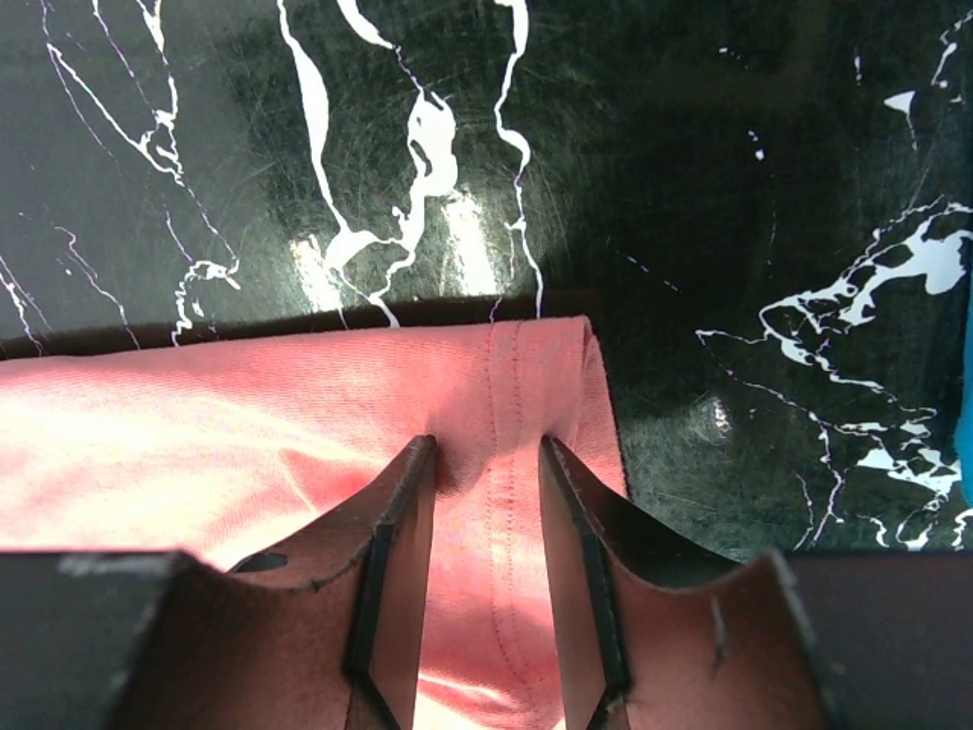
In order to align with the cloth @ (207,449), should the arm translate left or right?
left
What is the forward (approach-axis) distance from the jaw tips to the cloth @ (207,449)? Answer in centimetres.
about 1.9 cm
